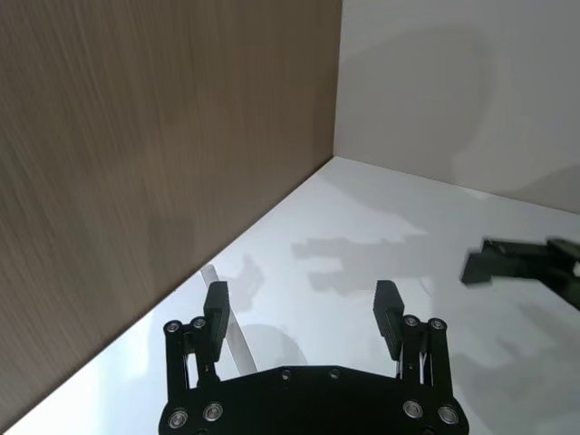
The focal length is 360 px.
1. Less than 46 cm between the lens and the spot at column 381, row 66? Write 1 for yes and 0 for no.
0
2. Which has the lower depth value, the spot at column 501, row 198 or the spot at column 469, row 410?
the spot at column 469, row 410
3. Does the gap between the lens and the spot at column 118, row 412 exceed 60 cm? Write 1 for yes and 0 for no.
0
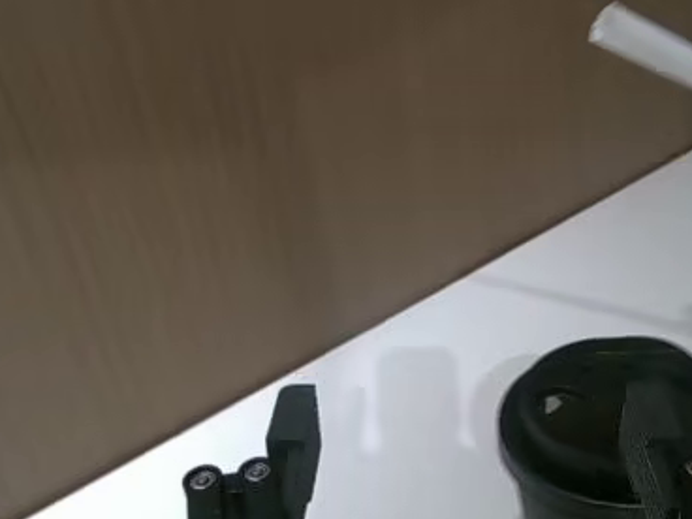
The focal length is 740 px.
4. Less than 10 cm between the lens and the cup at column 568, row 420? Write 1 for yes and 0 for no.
0
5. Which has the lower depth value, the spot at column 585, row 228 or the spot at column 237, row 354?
the spot at column 237, row 354
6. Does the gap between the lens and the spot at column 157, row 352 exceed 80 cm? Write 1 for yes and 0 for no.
0
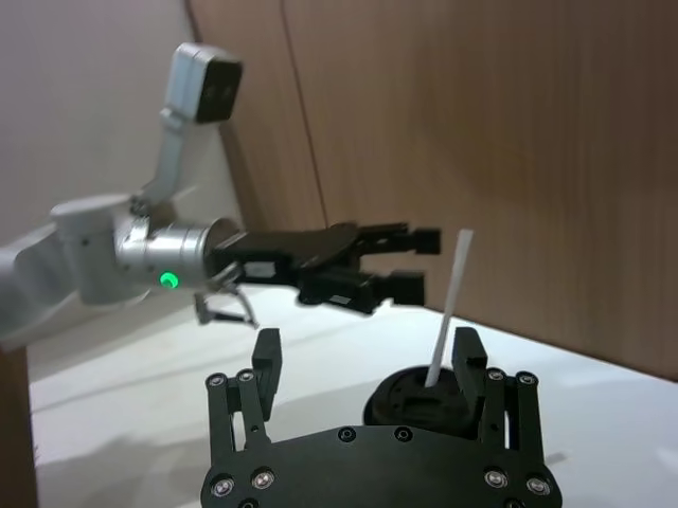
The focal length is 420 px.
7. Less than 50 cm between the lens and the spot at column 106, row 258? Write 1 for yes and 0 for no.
1
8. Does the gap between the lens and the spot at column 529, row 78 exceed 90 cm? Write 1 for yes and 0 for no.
0
